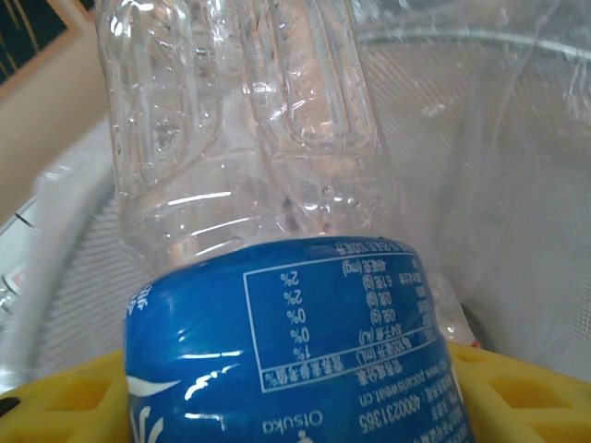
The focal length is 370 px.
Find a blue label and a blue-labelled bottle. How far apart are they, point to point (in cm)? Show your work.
Blue label: pixel (307, 341), depth ≈ 5.2 cm
Blue-labelled bottle: pixel (282, 325), depth ≈ 5.3 cm
Difference across the image ≈ 0.4 cm
Depth difference = 5.3 − 5.2 = 0.1 cm
Distance = √(difference across the image² + depth difference²) = √(0.4² + 0.1²) = 0.4 cm
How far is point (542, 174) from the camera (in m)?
0.172
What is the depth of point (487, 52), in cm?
15.5
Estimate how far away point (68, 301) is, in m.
0.140
